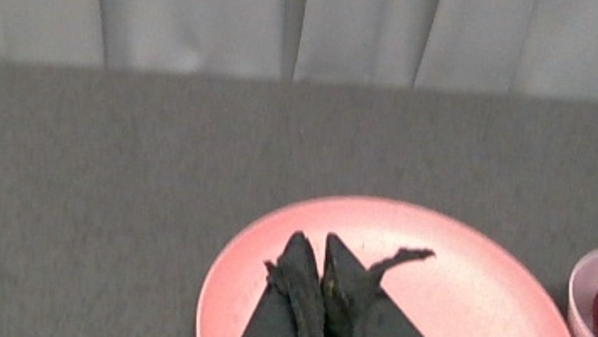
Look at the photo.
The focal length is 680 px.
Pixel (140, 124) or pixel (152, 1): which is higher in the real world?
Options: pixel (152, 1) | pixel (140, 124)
pixel (152, 1)

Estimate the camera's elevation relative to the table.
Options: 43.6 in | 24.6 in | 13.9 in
13.9 in

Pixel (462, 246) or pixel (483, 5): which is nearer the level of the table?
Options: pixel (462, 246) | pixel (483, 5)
pixel (462, 246)

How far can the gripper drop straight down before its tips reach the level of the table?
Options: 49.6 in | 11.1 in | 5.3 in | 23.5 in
11.1 in

